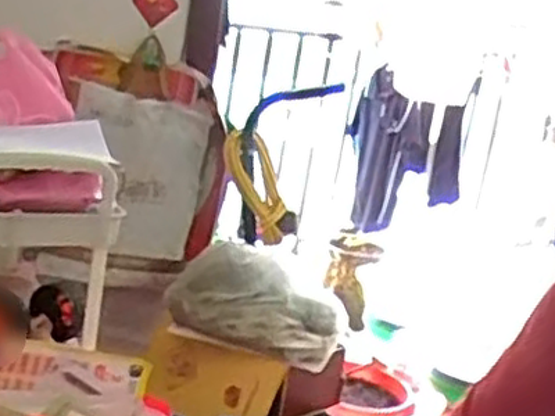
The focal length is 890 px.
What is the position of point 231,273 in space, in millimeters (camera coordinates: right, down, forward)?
(-80, 113, 1522)

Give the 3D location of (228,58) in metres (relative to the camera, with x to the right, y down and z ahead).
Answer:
(-0.161, -0.484, 2.893)

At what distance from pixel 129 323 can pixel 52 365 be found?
594 millimetres

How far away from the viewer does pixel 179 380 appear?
163.9 cm

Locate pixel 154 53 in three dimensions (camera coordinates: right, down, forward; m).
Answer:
(-0.226, -0.285, 1.630)

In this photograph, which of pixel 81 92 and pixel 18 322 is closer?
pixel 18 322

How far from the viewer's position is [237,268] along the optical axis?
1530 millimetres

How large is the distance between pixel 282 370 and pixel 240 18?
1.667 meters

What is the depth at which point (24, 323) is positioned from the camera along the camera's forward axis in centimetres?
126.8

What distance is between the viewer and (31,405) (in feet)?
3.677

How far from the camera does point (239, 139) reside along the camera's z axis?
163.7 cm

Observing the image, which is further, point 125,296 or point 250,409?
point 125,296

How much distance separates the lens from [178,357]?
5.298ft

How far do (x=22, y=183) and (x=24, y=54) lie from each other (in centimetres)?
28.0

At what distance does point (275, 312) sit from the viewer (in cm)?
155.1

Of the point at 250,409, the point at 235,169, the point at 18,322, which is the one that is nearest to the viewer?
the point at 18,322

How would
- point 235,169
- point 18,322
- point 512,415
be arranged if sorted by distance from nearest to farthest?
point 512,415 < point 18,322 < point 235,169

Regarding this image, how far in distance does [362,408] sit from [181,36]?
1107 millimetres

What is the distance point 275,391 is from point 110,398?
15.43 inches

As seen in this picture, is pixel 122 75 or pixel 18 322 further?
pixel 122 75

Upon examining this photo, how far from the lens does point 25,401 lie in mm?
1117

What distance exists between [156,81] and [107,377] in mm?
679

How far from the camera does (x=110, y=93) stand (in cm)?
162.3
